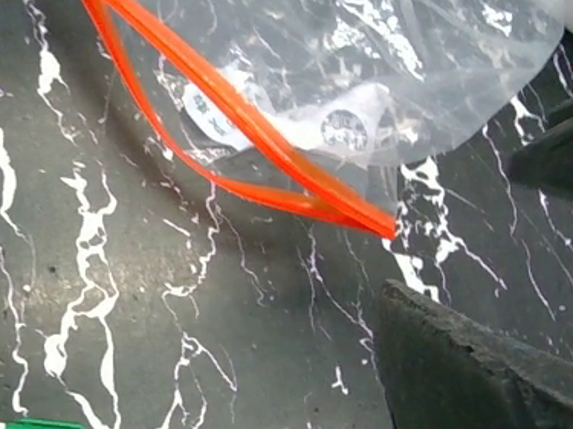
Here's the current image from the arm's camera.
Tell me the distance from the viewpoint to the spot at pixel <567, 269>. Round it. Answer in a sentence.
The scene depth at the spot at pixel <567, 269> is 47 centimetres.
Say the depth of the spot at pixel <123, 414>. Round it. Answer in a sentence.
The image puts the spot at pixel <123, 414> at a depth of 33 centimetres.
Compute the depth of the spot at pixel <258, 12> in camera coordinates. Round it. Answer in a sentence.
Seen from the camera, the spot at pixel <258, 12> lies at a depth of 43 centimetres.
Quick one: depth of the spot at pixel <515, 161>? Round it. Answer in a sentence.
The spot at pixel <515, 161> appears at a camera distance of 27 centimetres.
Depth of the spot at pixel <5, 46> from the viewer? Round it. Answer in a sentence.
The distance from the camera to the spot at pixel <5, 46> is 36 centimetres.
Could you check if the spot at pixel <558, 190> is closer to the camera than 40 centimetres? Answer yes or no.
yes
